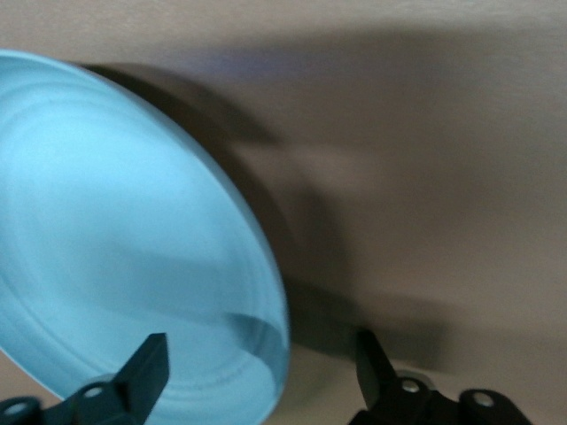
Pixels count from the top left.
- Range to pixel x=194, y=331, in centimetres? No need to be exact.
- Pixel x=194, y=331 sits about 18 cm away.
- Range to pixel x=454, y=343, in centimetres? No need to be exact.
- Pixel x=454, y=343 sits about 14 cm away.
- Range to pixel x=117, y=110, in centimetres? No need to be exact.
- Pixel x=117, y=110 sits about 14 cm away.
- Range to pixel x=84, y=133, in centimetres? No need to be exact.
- Pixel x=84, y=133 sits about 15 cm away.
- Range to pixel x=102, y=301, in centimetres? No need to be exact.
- Pixel x=102, y=301 sits about 19 cm away.
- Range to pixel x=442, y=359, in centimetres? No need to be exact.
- Pixel x=442, y=359 sits about 14 cm away.
